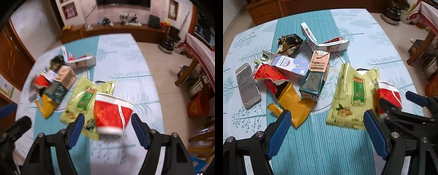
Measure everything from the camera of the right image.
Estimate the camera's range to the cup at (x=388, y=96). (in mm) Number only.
212

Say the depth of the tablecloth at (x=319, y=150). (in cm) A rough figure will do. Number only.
21

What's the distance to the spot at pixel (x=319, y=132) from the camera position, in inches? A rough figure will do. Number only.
9

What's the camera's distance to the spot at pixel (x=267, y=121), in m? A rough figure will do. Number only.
0.23

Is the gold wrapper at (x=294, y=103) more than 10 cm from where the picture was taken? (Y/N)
Y

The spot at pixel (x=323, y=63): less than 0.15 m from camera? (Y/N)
N

